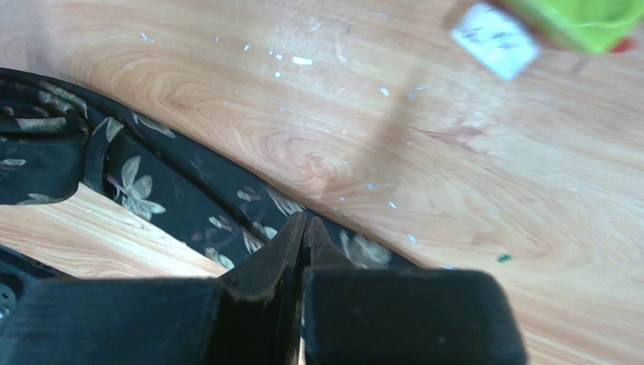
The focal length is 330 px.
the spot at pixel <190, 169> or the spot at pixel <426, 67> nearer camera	the spot at pixel <426, 67>
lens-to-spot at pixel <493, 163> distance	5.5 in
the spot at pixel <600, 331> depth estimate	6.3 in
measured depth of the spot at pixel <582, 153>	5.1 in
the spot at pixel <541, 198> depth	5.5 in
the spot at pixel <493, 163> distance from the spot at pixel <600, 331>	4.2 in
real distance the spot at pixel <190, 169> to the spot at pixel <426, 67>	5.1 in
